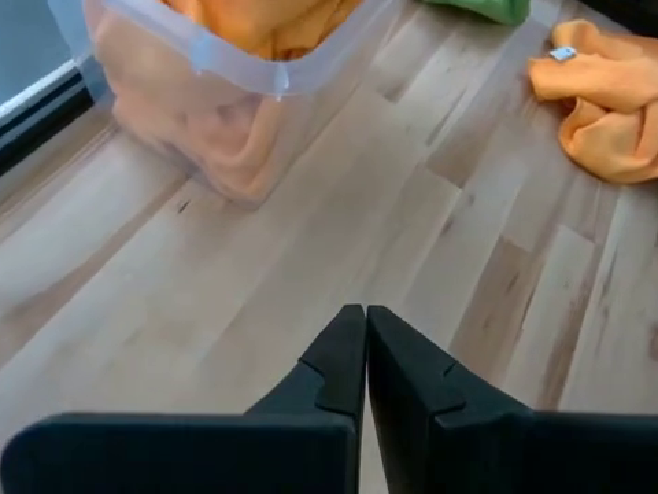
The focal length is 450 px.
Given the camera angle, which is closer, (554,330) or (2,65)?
(554,330)

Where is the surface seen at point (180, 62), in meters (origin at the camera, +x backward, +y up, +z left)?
(-0.227, 0.094, 0.076)

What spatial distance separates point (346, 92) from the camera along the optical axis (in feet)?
1.30

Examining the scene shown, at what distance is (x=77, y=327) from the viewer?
265 mm

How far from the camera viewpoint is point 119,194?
0.31 m

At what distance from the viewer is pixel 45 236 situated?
0.28 meters

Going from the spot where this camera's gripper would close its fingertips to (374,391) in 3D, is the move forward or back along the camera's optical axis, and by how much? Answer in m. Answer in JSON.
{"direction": "back", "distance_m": 0.020}

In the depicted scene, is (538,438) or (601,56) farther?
(601,56)

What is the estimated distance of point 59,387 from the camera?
9.80 inches

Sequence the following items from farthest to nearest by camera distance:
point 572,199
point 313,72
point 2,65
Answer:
point 2,65
point 572,199
point 313,72

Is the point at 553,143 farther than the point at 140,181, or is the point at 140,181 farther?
the point at 553,143

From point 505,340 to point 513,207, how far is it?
12.2cm

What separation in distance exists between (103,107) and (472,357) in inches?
12.44

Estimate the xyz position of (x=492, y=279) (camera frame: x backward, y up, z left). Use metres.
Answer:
(-0.346, -0.025, -0.128)

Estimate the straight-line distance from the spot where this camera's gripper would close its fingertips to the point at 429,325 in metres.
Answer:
0.22

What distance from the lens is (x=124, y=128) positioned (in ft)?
1.05

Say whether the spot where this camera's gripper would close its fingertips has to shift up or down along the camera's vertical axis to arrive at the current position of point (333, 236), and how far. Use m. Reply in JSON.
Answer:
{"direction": "up", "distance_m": 0.028}

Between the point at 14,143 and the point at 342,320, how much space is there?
0.30 m

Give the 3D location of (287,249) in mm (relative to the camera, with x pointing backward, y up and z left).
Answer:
(-319, -2, 30)

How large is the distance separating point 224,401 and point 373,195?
18.9 cm

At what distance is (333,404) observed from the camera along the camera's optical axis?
0.06 metres

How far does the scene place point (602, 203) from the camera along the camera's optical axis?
0.41 m

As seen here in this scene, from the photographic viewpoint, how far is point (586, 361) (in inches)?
13.09

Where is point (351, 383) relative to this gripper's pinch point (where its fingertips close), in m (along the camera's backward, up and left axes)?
(0.043, 0.000, 0.006)

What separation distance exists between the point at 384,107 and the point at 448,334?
209 mm

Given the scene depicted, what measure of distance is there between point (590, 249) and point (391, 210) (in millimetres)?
181

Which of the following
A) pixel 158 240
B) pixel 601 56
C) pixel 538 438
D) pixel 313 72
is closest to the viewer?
pixel 538 438
